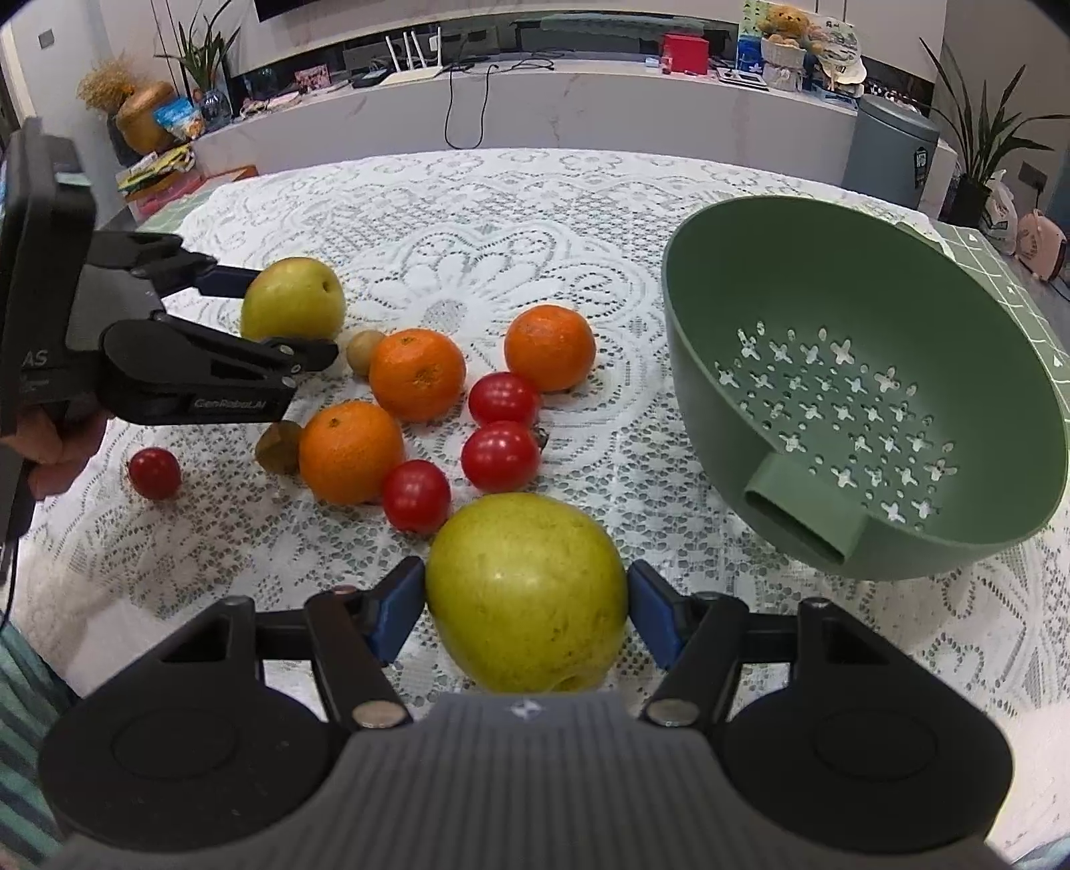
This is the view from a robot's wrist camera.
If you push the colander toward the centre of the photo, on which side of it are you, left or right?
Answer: Right
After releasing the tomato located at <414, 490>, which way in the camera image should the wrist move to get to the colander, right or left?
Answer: Right
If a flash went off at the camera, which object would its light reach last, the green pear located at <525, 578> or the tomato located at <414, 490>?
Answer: The tomato
